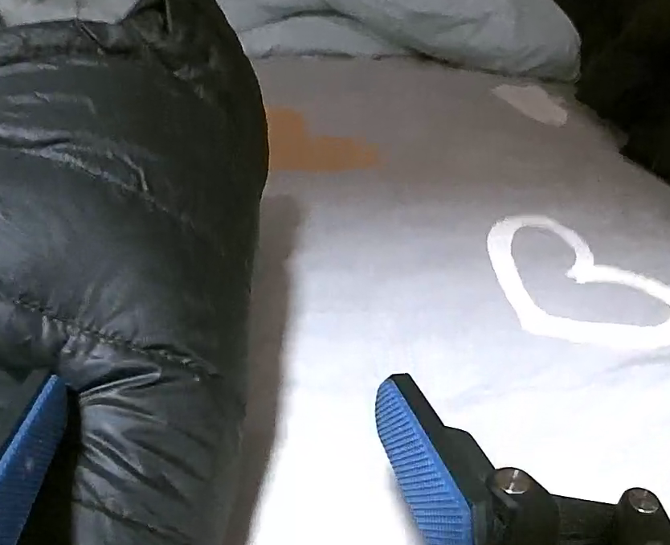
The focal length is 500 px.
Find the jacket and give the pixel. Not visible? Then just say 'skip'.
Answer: (32,253)
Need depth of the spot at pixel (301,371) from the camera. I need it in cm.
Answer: 20.3
